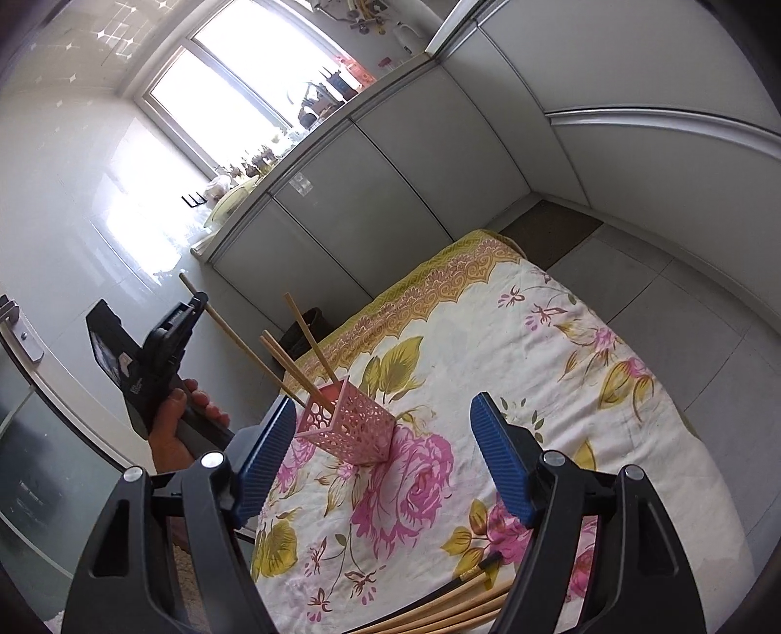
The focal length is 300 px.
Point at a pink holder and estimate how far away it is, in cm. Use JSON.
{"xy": [356, 434], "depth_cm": 33.5}
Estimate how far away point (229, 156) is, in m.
1.433
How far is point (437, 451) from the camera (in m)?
0.315
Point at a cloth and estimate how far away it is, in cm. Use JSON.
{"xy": [351, 544], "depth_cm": 28.5}
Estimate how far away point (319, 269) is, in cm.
115.2
